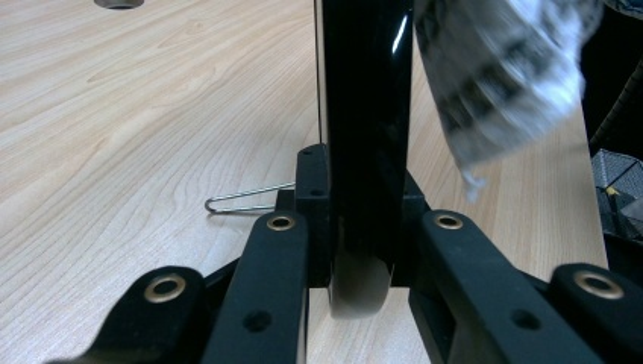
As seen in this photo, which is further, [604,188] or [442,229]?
[604,188]

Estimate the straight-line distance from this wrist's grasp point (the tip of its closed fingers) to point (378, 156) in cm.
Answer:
4.0

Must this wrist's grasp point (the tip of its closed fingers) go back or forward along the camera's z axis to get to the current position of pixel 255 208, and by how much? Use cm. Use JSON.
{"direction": "forward", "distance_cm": 10.5}

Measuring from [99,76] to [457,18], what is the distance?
28.9 centimetres

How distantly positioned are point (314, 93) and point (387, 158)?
0.830ft

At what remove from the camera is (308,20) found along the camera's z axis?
1.327ft

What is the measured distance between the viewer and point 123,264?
6.98 inches

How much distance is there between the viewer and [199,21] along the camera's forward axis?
359 mm

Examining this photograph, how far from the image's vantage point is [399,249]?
0.08 meters

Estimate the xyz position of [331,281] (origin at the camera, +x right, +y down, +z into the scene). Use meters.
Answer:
(0.003, 0.026, 0.086)

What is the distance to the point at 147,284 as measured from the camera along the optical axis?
0.06 m

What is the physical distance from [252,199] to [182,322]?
168 millimetres

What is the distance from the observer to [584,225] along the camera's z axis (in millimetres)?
253

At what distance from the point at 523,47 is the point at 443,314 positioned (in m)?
0.08

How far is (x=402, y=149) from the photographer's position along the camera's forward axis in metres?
0.07

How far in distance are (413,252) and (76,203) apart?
20.4 cm

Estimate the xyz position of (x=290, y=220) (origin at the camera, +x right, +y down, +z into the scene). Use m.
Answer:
(-0.007, 0.009, 0.079)

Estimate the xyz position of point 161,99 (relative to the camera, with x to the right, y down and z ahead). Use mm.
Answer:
(-131, -68, 268)

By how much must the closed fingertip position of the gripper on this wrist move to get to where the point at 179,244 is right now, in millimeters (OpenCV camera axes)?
(-86, 41, 82)

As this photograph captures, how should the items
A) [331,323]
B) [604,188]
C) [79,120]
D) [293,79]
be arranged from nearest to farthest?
[331,323] → [79,120] → [293,79] → [604,188]

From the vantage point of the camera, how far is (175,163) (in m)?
0.23

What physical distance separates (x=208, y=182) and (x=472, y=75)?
175mm

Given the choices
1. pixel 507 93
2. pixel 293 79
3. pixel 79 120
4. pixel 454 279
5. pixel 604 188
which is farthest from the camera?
pixel 604 188

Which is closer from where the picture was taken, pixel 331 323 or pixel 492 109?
pixel 492 109

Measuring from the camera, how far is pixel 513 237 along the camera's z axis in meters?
0.23

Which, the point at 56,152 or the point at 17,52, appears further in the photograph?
the point at 17,52

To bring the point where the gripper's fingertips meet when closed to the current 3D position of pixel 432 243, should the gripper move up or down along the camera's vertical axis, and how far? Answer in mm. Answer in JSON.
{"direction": "down", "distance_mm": 18}
